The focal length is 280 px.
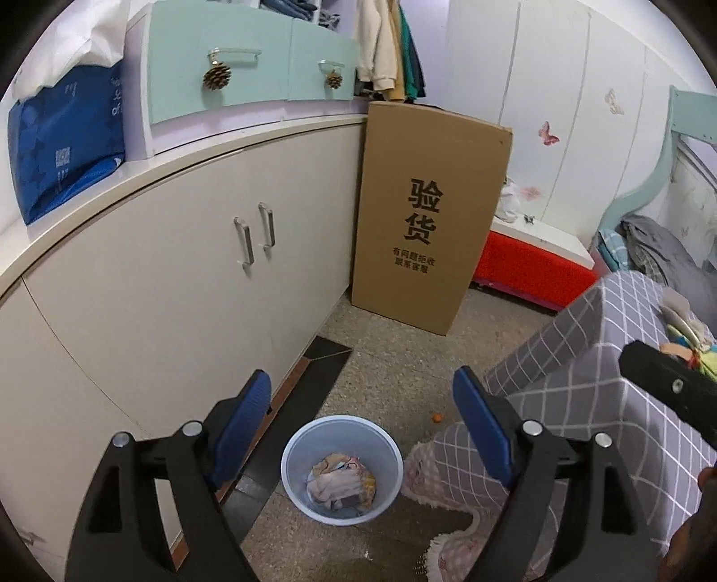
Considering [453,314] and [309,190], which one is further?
[453,314]

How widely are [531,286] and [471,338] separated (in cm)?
45.5

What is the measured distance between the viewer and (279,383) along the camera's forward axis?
2.674 feet

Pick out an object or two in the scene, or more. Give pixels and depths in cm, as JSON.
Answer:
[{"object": "bin", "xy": [342, 468], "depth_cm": 64.0}]

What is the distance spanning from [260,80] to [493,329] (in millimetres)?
1272

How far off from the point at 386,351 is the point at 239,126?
88.6 cm

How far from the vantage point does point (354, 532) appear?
549mm

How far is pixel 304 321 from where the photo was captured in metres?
0.851

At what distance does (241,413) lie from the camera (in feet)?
0.274

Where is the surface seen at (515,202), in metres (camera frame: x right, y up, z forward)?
(0.744, 0.467, 1.119)

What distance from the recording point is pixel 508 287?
125.9 centimetres

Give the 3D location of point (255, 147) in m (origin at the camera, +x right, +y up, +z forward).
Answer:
(-0.182, 0.263, 0.398)

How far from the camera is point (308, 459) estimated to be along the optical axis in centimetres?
60.0

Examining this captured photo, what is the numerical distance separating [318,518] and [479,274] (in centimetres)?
124.2

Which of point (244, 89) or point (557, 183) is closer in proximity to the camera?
point (244, 89)

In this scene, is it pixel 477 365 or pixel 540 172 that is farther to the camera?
pixel 540 172

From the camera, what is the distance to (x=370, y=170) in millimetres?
814

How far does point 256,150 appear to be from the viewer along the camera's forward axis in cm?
40.4
